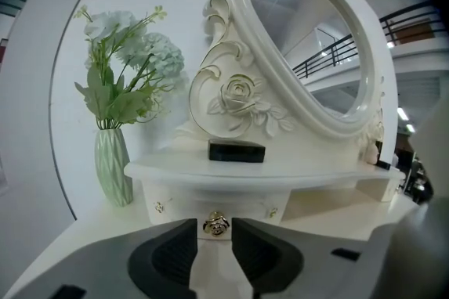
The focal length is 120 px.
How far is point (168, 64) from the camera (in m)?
0.10
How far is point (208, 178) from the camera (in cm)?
9.0
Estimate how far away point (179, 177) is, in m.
0.09
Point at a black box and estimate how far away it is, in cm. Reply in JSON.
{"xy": [237, 151], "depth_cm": 12.3}
